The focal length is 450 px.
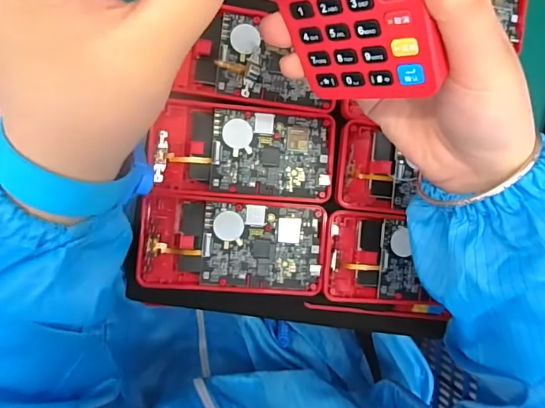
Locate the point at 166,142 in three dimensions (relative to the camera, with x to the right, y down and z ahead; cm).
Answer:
(-7.0, -4.1, 30.2)

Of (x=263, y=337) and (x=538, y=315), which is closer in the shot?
(x=538, y=315)

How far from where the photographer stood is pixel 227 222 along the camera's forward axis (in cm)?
30.2

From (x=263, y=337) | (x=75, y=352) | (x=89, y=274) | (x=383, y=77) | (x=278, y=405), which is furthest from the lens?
(x=263, y=337)

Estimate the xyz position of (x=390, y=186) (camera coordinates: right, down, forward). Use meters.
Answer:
(0.083, -0.013, 0.313)

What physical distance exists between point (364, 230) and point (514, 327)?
111mm

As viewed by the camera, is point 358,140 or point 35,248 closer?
point 35,248

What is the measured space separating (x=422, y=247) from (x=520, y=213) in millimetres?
56

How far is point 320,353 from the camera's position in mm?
422

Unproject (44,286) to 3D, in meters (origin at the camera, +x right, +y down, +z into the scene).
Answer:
(-0.091, 0.033, 0.184)

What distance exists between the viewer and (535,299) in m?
0.228

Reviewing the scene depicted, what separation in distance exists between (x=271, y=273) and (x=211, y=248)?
0.044 metres

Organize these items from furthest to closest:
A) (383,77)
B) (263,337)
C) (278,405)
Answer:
(263,337), (278,405), (383,77)

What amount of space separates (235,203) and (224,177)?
19 mm

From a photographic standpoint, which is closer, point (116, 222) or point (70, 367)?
point (116, 222)

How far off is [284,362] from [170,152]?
222 mm

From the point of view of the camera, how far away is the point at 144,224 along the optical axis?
293 mm

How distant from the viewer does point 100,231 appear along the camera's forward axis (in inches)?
8.37

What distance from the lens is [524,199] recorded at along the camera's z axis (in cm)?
20.5

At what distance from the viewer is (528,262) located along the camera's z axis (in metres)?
0.203

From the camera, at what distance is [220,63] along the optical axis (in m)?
0.301

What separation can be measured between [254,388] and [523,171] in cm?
23.0

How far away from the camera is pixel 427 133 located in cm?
21.7
